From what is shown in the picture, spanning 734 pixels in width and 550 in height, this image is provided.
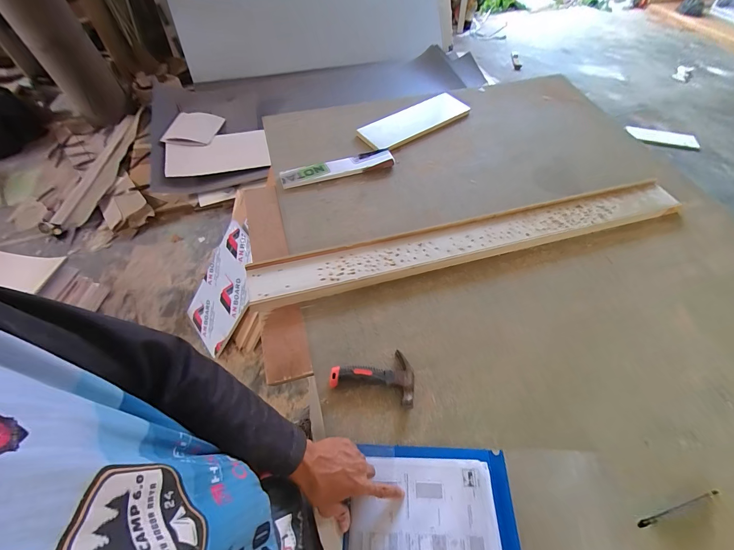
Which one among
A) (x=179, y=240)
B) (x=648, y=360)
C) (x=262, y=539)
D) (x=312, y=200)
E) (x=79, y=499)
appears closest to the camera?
(x=79, y=499)

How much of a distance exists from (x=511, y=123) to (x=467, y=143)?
26.8 centimetres

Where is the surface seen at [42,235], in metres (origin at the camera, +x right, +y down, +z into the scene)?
(-1.767, -0.217, 1.730)

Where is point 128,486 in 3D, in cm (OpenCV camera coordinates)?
(-17.3, 15.4, 23.1)

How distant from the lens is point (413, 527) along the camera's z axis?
0.48 m

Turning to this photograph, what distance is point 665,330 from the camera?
665 millimetres

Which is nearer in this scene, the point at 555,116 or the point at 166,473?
the point at 166,473

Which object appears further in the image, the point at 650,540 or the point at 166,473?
the point at 650,540

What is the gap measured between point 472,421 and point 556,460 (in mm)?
137

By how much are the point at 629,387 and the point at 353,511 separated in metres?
0.55

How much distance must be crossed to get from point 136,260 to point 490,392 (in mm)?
1903

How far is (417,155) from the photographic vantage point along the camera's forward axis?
96.2cm

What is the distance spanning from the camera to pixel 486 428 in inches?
22.08

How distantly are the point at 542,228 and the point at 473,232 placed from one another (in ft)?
0.59

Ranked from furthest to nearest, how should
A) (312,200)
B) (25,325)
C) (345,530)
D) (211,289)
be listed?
(211,289) → (312,200) → (345,530) → (25,325)

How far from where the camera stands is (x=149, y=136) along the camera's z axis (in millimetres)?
2157

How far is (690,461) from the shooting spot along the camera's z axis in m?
0.54

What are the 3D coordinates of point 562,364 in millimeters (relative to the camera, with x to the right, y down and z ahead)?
(382, 176, 623)

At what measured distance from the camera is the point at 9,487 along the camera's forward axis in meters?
0.17

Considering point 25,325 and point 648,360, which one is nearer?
point 25,325

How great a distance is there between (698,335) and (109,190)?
2.68 m

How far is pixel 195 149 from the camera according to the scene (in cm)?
199.9

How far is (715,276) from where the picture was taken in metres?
0.74
